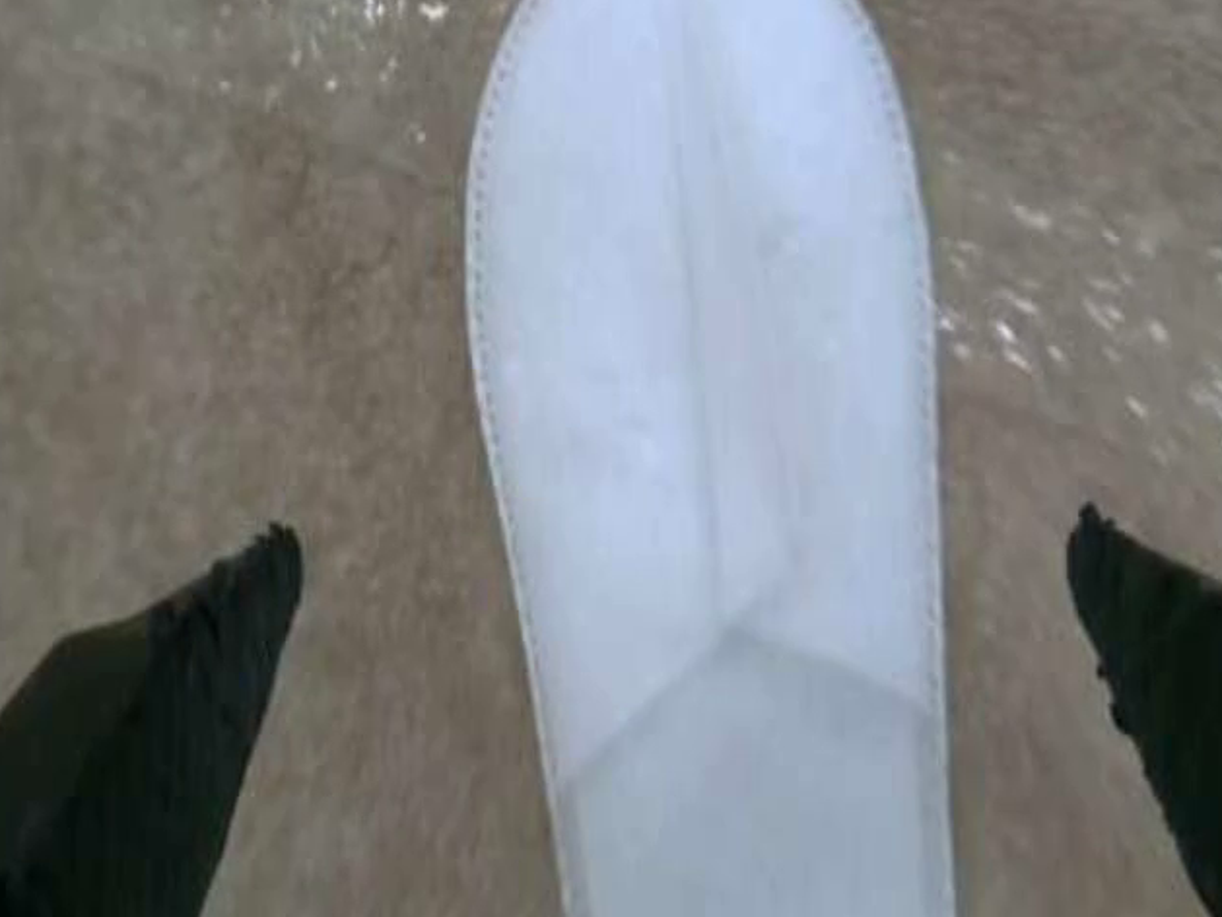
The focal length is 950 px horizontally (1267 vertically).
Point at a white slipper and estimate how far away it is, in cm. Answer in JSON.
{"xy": [706, 323], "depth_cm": 22.3}
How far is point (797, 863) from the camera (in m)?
0.215
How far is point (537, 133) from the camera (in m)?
0.235
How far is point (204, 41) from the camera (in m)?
0.259
